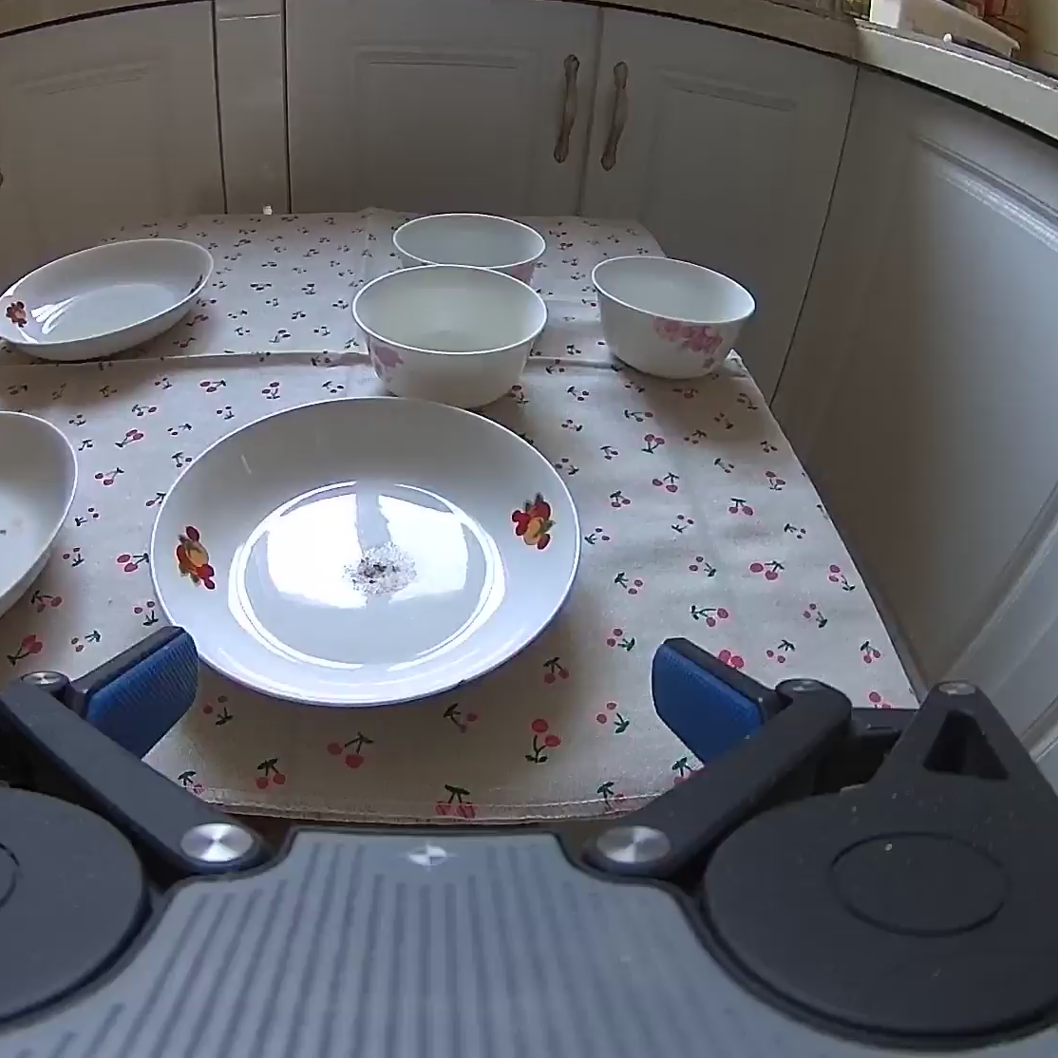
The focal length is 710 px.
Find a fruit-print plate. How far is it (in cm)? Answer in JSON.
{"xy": [348, 550], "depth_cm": 32.2}
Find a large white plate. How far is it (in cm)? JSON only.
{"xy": [100, 301], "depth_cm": 53.0}
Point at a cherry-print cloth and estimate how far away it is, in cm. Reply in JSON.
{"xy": [712, 541], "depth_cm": 33.3}
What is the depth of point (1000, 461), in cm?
56.1
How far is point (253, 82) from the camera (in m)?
0.76
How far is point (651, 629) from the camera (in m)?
0.29
